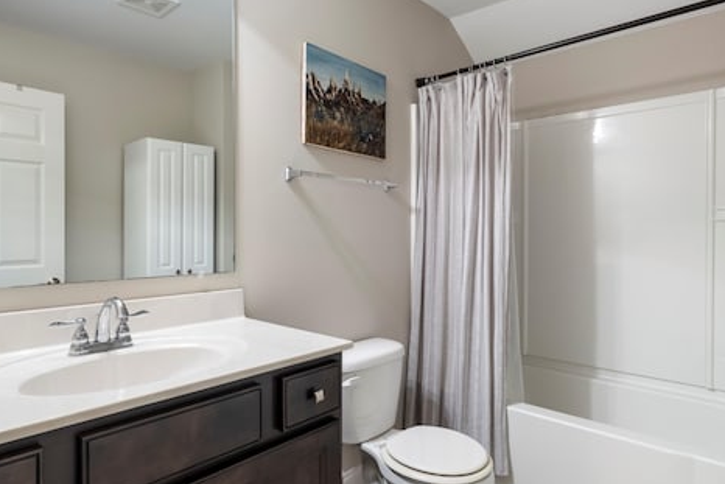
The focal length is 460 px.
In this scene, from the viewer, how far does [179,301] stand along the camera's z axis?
1429 millimetres

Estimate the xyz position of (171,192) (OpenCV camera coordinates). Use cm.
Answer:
(-60, -16, 145)

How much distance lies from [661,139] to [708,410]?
1.29 m

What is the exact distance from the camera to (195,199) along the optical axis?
1.50 metres

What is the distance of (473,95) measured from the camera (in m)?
2.02

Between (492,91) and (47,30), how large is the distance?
5.19ft

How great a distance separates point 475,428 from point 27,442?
1.70 metres

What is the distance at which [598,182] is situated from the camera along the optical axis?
2.44 meters

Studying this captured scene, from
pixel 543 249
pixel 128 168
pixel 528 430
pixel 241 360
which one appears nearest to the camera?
pixel 241 360

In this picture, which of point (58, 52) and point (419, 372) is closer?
point (58, 52)

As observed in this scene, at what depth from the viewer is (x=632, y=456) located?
169cm

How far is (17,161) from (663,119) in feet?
8.55

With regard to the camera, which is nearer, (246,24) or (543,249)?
(246,24)

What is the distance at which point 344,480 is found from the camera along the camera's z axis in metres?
1.96

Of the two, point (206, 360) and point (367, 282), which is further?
point (367, 282)

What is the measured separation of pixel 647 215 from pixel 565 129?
2.02 ft

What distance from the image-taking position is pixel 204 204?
5.00 ft

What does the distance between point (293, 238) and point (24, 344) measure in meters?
0.89

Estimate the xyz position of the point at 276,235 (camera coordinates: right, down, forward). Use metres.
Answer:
(-0.32, -0.03, 1.72)

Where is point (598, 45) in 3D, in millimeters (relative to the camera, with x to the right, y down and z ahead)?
(1285, -1070, 2456)

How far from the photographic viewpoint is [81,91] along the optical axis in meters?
1.26

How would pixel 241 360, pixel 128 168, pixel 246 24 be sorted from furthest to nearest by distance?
pixel 246 24 > pixel 128 168 > pixel 241 360

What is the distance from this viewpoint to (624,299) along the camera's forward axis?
2.38 meters
